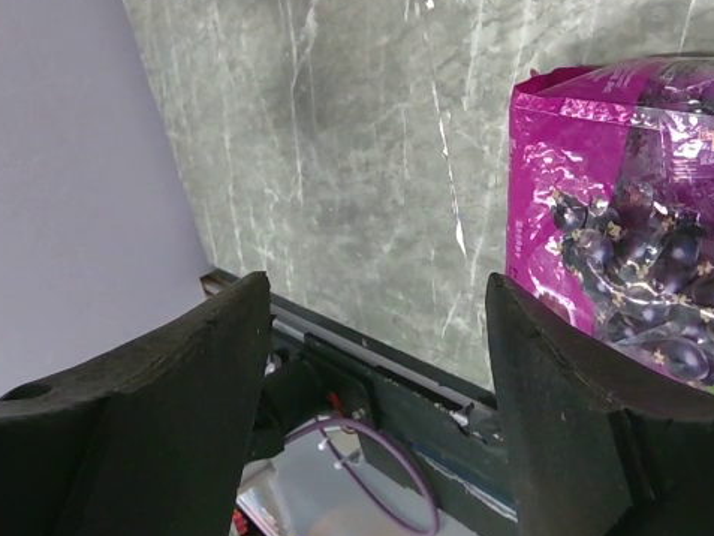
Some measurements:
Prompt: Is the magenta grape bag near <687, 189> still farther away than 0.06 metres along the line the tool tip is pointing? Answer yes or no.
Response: No

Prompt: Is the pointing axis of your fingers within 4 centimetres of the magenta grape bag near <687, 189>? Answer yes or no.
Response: No

